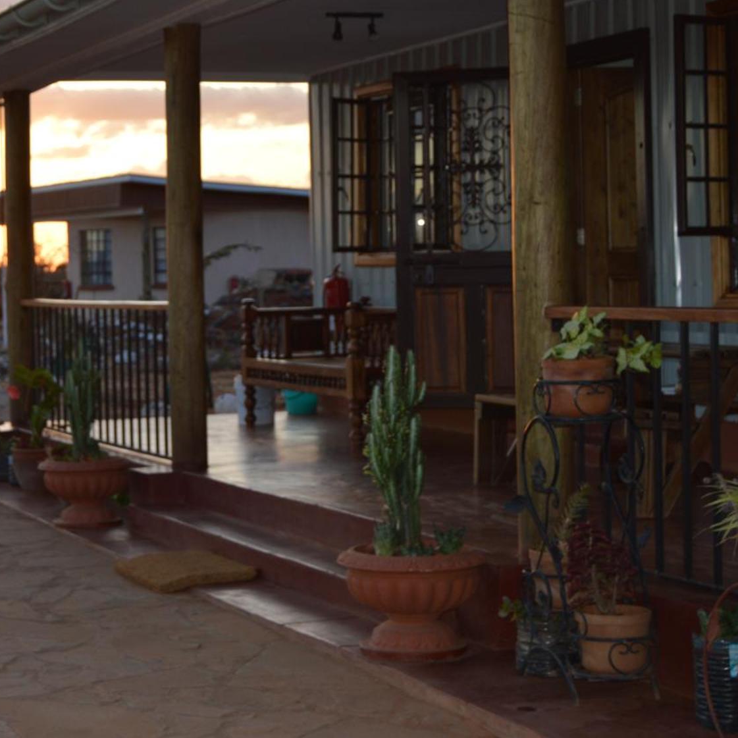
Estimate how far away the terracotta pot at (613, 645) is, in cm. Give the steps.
Edges: (578, 640), (650, 640)
True size ≈ 22.9 cm
Apparent size = 650 − 578 = 72 px
Focal length ≈ 1480 px
Depth = focal length × true size / apparent size = 1480 × 22.9 / 72 = 470.7 cm
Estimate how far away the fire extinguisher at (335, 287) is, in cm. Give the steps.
Edges: (337, 265), (337, 309)
True size ≈ 32.3 cm
Apparent size = 309 − 265 = 44 px
Depth = focal length × true size / apparent size = 1480 × 32.3 / 44 = 1086.5 cm
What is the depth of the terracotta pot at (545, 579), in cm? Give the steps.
Edges: (540, 550), (552, 608)
True size ≈ 20.1 cm
Apparent size = √((552 − 540)² + (608 − 550)²) = 59 px
Depth = focal length × true size / apparent size = 1480 × 20.1 / 59 = 504.2 cm
